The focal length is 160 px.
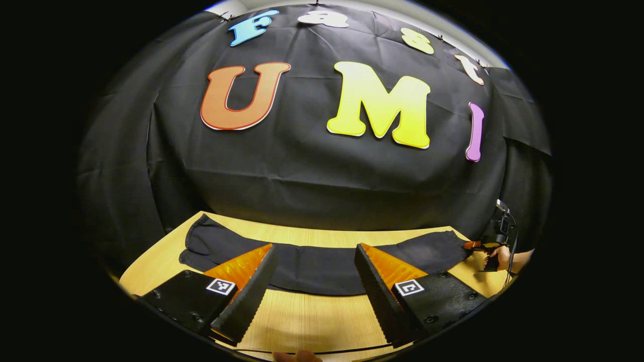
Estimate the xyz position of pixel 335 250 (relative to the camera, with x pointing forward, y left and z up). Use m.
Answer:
(0.379, -0.039, -0.192)

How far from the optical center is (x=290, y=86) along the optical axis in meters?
0.403

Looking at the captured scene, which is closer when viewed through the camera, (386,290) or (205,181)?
(386,290)

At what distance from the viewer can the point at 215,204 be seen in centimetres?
48.5

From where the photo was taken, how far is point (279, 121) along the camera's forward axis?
0.425 meters

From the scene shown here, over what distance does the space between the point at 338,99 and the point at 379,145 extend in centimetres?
19.5

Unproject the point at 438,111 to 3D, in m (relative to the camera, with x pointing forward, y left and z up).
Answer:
(0.392, -0.409, 0.288)

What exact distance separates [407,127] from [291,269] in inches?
21.02

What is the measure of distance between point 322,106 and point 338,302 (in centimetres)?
54.3

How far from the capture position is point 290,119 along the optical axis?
42.6 cm

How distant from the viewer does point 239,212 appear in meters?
0.498

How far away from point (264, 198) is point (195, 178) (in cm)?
27.5

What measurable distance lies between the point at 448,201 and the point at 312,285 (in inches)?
23.86

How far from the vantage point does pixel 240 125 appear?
1.376ft

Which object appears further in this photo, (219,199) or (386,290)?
(219,199)

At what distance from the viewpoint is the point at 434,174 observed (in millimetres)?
460

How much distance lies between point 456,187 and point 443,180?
0.101 meters

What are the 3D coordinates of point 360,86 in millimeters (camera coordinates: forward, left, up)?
(383, -118, 327)

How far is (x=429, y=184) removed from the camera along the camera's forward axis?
47.4cm

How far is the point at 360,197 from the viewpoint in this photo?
48.4 centimetres

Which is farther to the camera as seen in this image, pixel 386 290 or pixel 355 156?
pixel 355 156
